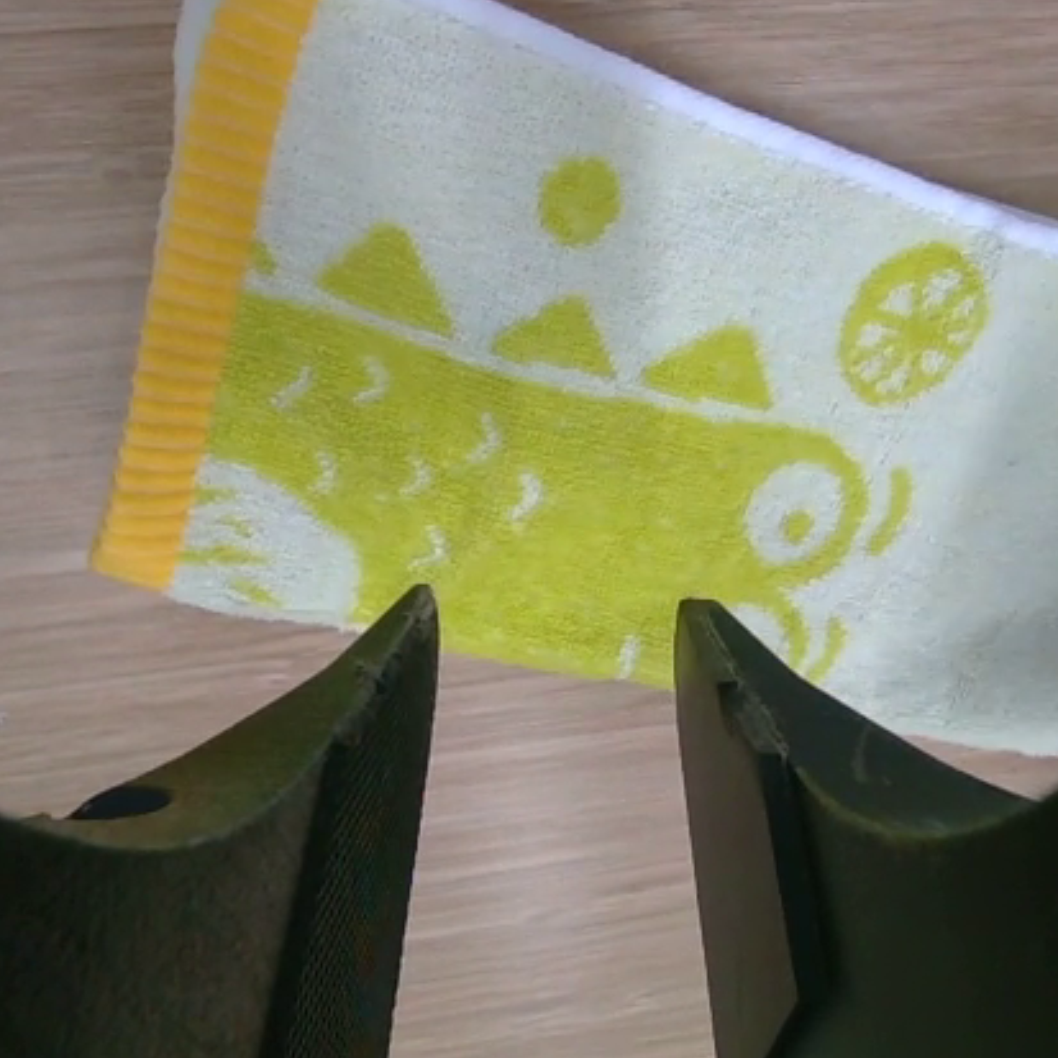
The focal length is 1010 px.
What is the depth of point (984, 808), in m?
0.072
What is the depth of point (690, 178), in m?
0.182
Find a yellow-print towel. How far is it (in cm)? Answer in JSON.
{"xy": [523, 329], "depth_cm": 18.7}
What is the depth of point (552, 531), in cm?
20.7
